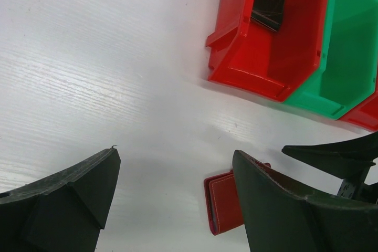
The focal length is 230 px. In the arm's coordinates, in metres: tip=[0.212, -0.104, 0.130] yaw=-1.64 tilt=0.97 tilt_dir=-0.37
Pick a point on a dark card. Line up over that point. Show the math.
Dark card: at (269, 10)
Where the gripper would land: (135, 144)
Error right in the picture ≈ 0.181 m
Error up in the picture ≈ 0.187 m
Picture right, in the arm's axes = (cos(yaw), sin(yaw)) = (cos(-1.64), sin(-1.64)) = (-0.069, -0.998)
Picture up, in the arm's axes = (-sin(yaw), cos(yaw)) = (0.998, -0.069)
Move = error right * picture right + error up * picture up = 0.181 * (-0.069, -0.998) + 0.187 * (0.998, -0.069) = (0.174, -0.194) m
New position = tip + move = (0.212, -0.104) + (0.174, -0.194) = (0.386, -0.298) m
Length of the move = sqrt(0.174^2 + (-0.194)^2) = 0.261 m
Lined up before the move (within 0.02 m)? 0.261 >= 0.02, so no
